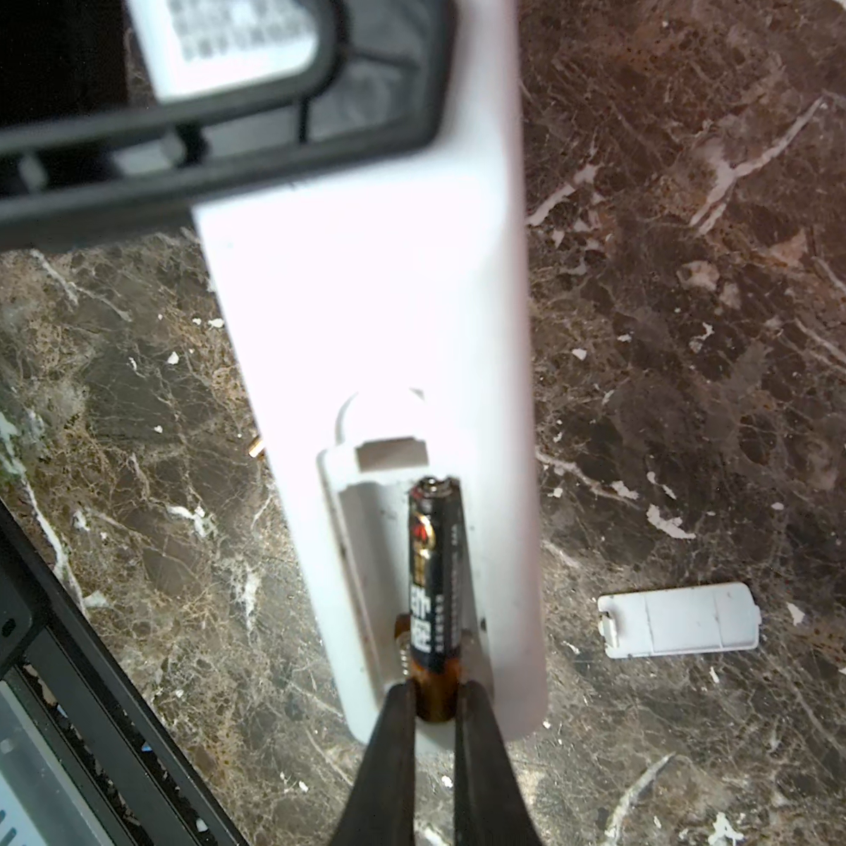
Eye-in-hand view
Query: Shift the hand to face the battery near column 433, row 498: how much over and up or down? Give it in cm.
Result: Right by 0.2 cm; up by 4.2 cm
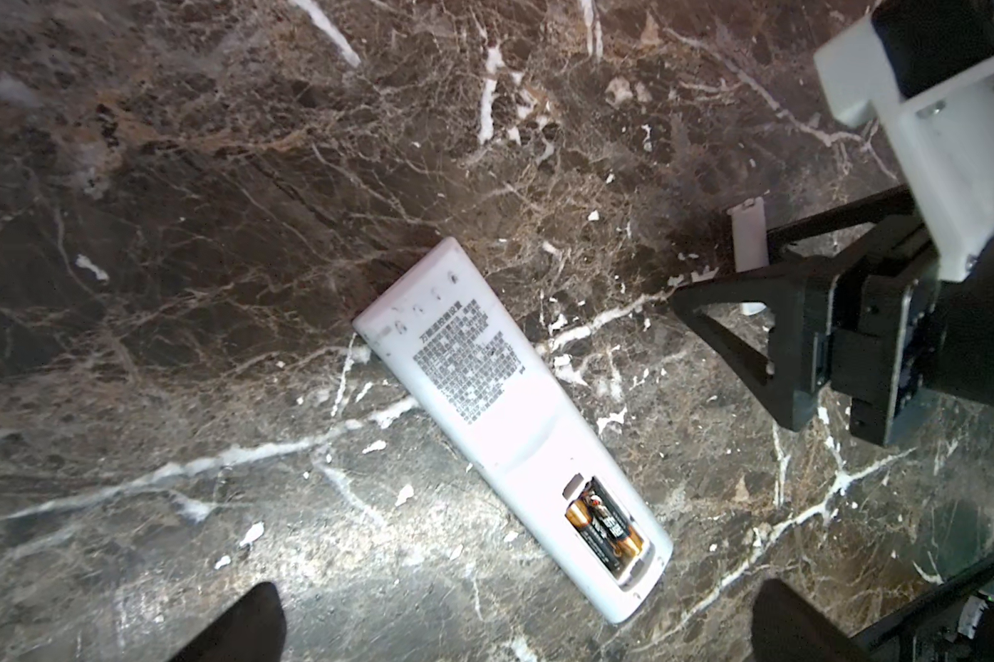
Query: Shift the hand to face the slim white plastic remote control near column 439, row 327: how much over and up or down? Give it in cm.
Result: Left by 2.6 cm; up by 0.8 cm
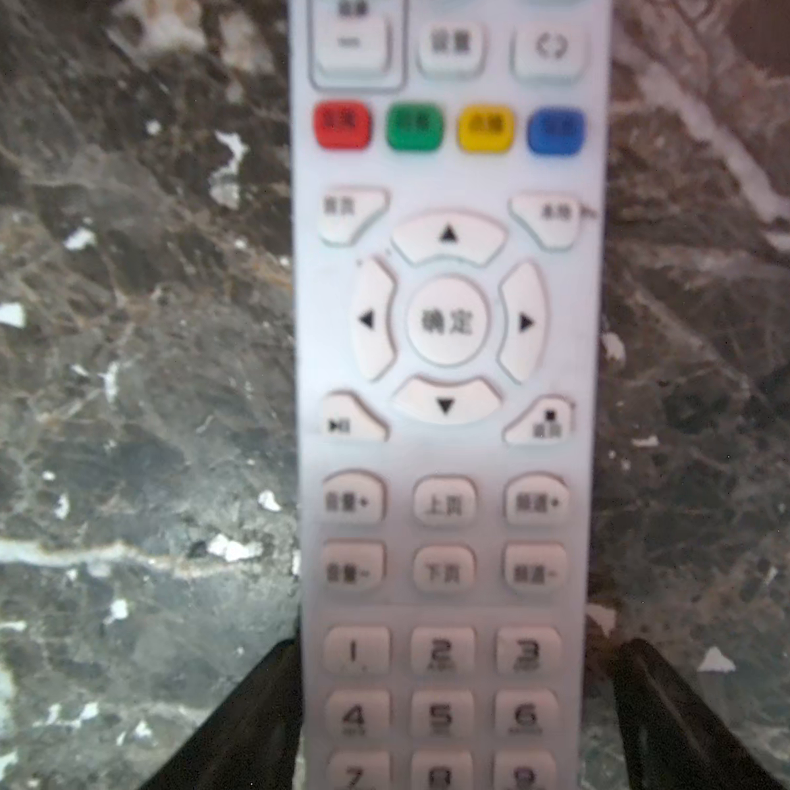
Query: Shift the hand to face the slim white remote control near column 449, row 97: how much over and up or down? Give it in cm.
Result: Left by 0.0 cm; up by 9.7 cm
